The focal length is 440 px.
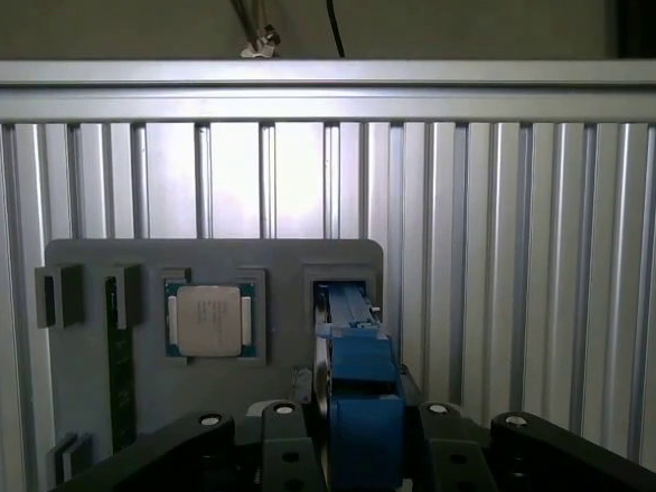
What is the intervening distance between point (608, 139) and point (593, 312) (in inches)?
4.26

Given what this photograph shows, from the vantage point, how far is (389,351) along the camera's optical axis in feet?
0.44

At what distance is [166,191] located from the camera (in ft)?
0.88

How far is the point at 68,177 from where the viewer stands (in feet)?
0.87

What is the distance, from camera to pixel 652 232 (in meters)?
0.28

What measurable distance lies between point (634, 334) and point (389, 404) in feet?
0.80

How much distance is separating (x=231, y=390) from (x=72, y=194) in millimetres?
156

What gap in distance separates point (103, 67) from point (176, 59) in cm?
4.4

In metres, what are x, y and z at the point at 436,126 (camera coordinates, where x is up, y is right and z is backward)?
(0.072, 0.065, -0.270)

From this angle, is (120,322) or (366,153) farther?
(366,153)

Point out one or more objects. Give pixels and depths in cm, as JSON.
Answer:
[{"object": "green memory stick", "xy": [121, 367], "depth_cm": 25.3}, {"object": "blue carrier", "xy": [353, 356], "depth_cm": 13.3}]

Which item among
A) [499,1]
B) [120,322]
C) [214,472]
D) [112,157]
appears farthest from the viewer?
[499,1]

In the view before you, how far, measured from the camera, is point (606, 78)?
0.27 m

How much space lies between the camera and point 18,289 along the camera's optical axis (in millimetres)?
270

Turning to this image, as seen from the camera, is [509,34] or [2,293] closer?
[2,293]

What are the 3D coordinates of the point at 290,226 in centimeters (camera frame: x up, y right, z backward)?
(1.2, -2.3, -27.1)

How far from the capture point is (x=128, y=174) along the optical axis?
26.6 cm

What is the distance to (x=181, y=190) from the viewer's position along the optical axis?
26.8 centimetres
